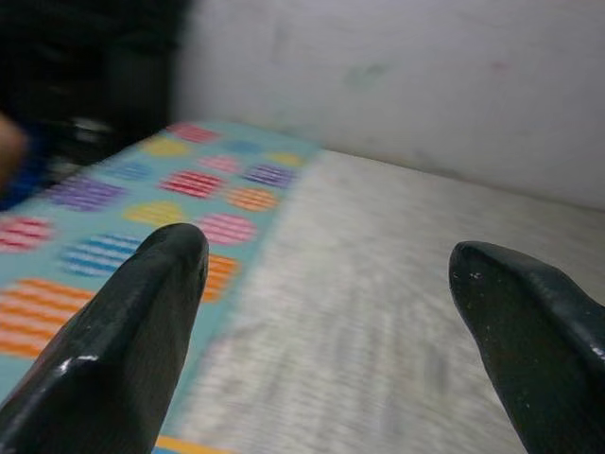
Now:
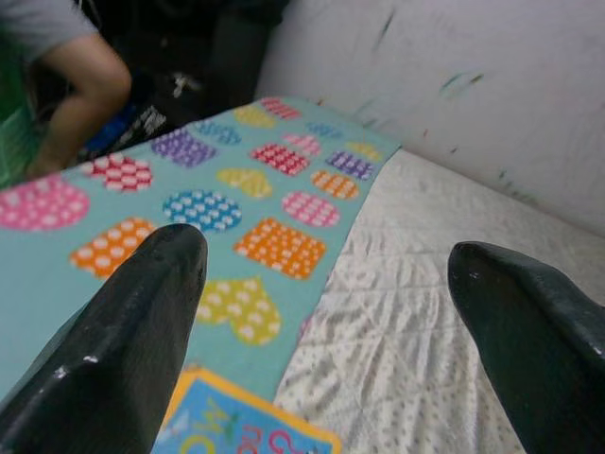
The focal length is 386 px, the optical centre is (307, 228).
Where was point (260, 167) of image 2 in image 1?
[171, 197]
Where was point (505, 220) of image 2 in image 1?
[427, 198]
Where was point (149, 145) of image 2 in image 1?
[44, 198]
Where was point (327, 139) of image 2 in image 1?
[243, 155]
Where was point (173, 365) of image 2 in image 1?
on the gripper
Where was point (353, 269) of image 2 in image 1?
[266, 279]
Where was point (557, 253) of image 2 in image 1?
[478, 219]
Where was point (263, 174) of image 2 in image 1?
[174, 204]
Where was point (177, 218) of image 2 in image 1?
[76, 267]
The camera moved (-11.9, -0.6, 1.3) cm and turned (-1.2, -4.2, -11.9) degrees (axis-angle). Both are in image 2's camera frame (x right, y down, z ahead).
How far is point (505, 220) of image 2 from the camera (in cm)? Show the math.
Match in image 1: (427, 198)
Lens distortion: small
With the camera's turn undone = (427, 198) rotated by (1.2, 4.2, 11.9) degrees = (463, 218)
Disparity in x = 463 - 505 = -42 px
Pixels from centre = 463 - 307 = 156 px
Depth = (focal length · move right - pixels from centre · move ahead) / disparity = (386 · (-11.9) - 156 · 1.3) / (-42) = (-4593.4 - 202.8) / (-42) = -4796.2 / (-42) = 114.2 cm
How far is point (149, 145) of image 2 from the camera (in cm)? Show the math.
Match in image 1: (44, 198)
Lens distortion: small
With the camera's turn undone = (44, 198) rotated by (1.2, 4.2, 11.9) degrees = (95, 143)
Disparity in x = 95 - 149 = -54 px
Pixels from centre = 95 - 307 = -212 px
Depth = (focal length · move right - pixels from centre · move ahead) / disparity = (386 · (-11.9) - (-212) · 1.3) / (-54) = (-4593.4 - (-275.6)) / (-54) = -4317.8 / (-54) = 80.0 cm
